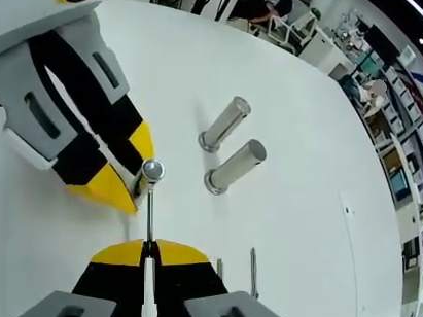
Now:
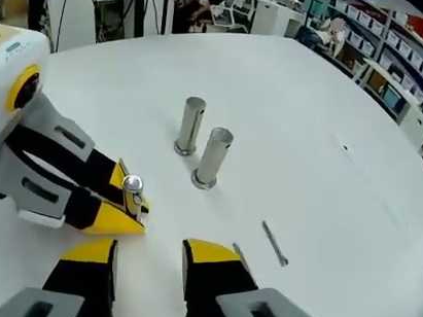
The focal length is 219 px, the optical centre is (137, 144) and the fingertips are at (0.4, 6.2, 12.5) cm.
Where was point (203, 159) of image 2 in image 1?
[226, 164]
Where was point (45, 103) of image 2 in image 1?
[93, 23]
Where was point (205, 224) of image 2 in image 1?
[200, 230]
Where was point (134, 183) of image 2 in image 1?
[154, 170]
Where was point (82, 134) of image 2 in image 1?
[120, 73]
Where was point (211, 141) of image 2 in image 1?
[243, 151]
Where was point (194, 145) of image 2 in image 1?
[219, 144]
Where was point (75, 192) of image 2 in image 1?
[81, 138]
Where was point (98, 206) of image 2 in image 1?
[100, 166]
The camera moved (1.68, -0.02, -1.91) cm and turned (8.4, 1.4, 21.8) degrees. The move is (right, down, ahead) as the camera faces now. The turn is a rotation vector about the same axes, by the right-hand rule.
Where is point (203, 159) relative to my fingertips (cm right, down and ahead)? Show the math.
In image 1: (226, 164)
Lens distortion: too large to triangulate
Depth by eye ≈ 19.2 cm
Right of the camera ≈ 6.0 cm
Down from the camera ≈ 1.3 cm
Offset = (right, down, depth) − fingertips = (6.0, 1.3, 19.2) − (0.4, 6.2, 12.5) = (5.6, -4.9, 6.7) cm
Is that point where the fingertips would close? no
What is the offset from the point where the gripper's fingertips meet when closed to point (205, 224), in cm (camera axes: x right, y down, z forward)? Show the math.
In image 1: (200, 230)
Lens distortion: too large to triangulate
Depth by eye ≈ 18.1 cm
Right of the camera ≈ 6.1 cm
Down from the camera ≈ 7.2 cm
Offset = (right, down, depth) − fingertips = (6.1, 7.2, 18.1) − (0.4, 6.2, 12.5) = (5.7, 1.0, 5.6) cm
Is that point where the fingertips would close? no
